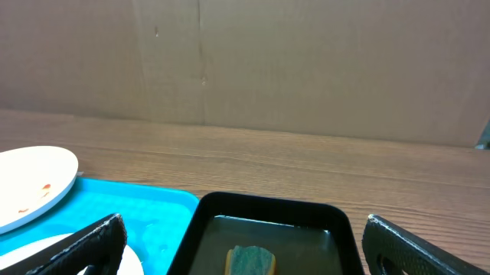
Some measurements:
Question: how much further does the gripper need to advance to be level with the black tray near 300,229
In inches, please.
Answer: 7.1 inches

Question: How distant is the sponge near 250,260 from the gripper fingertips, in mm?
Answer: 186 millimeters

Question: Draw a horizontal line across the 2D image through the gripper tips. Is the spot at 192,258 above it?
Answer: no

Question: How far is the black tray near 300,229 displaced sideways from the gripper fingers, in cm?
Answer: right: 7.6 centimeters

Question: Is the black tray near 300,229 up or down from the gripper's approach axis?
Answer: down

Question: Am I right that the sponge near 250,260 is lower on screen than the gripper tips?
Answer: yes

